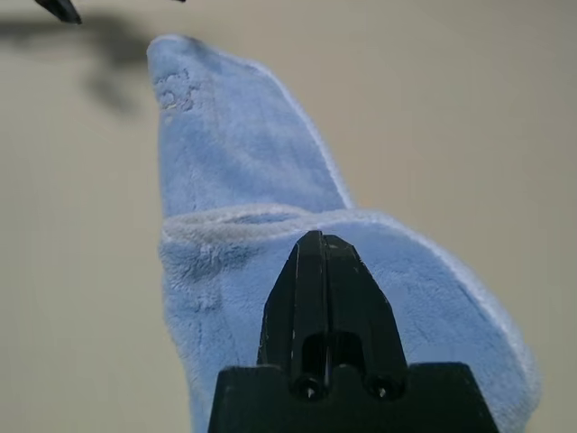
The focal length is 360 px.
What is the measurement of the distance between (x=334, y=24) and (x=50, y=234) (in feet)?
1.203

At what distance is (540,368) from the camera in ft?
0.575

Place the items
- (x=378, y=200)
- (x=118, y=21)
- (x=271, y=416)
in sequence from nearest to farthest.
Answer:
(x=271, y=416) → (x=378, y=200) → (x=118, y=21)

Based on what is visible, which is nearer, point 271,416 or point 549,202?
point 271,416

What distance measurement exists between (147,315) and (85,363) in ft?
0.100

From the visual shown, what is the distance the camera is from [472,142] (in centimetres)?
29.3

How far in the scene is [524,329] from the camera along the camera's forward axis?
188 mm

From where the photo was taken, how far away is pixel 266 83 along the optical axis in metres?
0.278

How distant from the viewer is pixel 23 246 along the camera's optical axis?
178mm

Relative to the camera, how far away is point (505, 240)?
0.227 metres

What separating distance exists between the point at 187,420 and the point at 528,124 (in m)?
0.366

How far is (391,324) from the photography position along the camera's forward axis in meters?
0.080

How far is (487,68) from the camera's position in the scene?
0.393 meters

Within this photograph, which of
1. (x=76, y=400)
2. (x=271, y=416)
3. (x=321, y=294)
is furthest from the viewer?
(x=76, y=400)

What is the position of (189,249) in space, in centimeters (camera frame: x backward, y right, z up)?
(-14.5, -3.8, -1.4)

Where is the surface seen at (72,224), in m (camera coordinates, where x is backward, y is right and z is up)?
(-0.190, -0.113, -0.004)

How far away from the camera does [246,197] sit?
182 millimetres

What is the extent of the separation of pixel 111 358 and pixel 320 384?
120mm

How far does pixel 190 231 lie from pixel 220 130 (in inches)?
3.77

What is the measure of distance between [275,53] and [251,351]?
0.955 ft

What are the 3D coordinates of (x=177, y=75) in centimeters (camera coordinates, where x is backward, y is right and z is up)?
(-24.5, -7.3, 9.7)

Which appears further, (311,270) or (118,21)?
(118,21)

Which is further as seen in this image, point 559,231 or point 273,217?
point 559,231
